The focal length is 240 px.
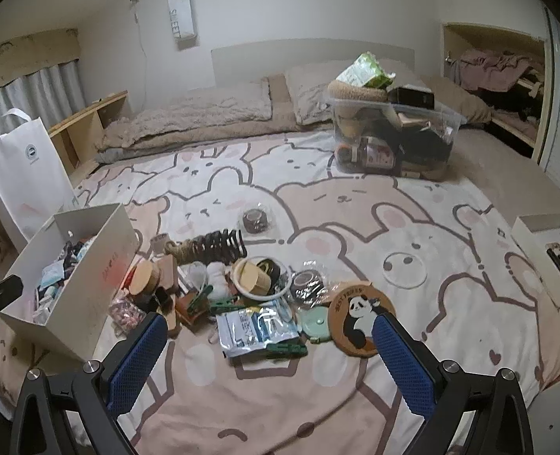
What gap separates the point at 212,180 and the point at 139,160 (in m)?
0.44

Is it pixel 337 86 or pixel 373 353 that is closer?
pixel 373 353

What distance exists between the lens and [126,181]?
73.2cm

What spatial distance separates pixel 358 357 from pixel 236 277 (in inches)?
7.68

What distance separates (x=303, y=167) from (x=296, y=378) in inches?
21.43

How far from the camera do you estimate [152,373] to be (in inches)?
9.95

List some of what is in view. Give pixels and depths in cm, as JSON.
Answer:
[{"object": "bed", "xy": [407, 250], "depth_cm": 39.0}, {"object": "blue packet", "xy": [257, 328], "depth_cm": 28.5}, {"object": "green clip", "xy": [285, 348], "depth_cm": 26.7}, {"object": "panda coaster", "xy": [360, 320], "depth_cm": 28.0}]

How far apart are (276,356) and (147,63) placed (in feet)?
5.00

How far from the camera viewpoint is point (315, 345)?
0.28 m

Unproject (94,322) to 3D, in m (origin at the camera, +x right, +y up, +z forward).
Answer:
(-0.310, -0.153, 0.295)

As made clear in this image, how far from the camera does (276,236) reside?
1.499 ft

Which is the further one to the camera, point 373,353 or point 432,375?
point 373,353

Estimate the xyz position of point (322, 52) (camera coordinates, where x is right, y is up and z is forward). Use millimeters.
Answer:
(233, 939, 1041)

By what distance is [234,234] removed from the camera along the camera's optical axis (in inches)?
15.70

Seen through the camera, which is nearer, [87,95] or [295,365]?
[295,365]

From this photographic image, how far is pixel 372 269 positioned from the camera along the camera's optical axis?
0.37 meters

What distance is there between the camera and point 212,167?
0.72m

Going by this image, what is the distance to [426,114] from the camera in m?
0.46
